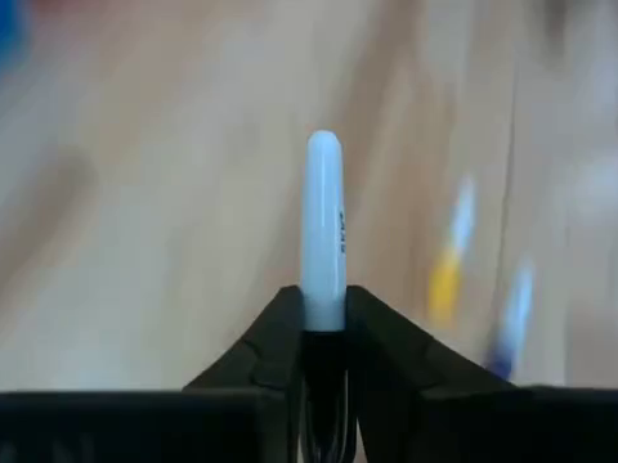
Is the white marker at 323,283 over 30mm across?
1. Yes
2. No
2
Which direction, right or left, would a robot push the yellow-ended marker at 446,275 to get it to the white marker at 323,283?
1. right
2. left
2
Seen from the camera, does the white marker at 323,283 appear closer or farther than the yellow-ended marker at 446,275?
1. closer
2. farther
1
